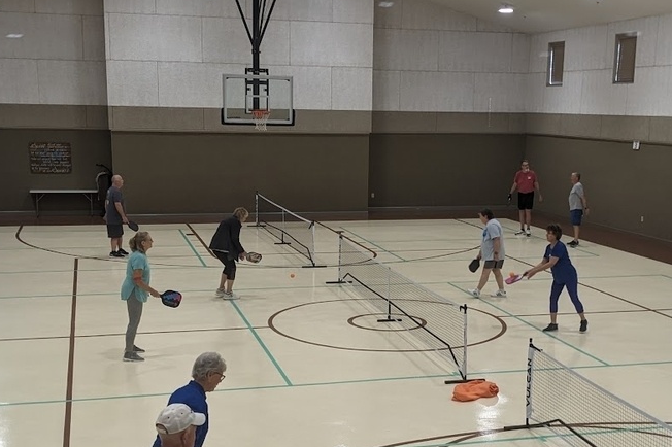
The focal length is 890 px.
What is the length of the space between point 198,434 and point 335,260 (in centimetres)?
1465

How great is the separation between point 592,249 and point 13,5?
1817 cm

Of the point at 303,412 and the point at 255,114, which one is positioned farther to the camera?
the point at 255,114

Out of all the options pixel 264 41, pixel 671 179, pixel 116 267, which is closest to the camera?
pixel 116 267

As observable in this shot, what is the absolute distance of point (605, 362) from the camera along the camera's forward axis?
498 inches

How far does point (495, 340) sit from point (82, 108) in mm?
18431

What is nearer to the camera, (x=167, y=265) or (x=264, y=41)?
(x=167, y=265)

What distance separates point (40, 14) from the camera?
27.4m

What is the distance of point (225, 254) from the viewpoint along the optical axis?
53.8 feet

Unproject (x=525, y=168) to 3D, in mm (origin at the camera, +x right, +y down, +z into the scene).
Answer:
(5576, -1618, 25964)

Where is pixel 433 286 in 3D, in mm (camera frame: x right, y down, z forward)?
(2000, 1301, 18021)

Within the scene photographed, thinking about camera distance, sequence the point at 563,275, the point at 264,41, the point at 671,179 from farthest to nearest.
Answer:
the point at 264,41 > the point at 671,179 > the point at 563,275

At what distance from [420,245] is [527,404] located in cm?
1351

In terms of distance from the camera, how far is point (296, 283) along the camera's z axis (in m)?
18.2

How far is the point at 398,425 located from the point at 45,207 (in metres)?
21.1

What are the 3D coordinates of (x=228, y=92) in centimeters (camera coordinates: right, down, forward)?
(-330, -403, 2798)

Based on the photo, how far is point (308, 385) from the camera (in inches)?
454

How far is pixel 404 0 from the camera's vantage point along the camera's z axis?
29912 mm

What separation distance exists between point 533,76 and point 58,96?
15.8 meters

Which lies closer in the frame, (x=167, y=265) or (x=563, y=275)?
(x=563, y=275)

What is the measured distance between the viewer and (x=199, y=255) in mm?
21564

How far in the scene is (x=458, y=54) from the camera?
3067 centimetres

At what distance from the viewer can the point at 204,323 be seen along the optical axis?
14.9 meters
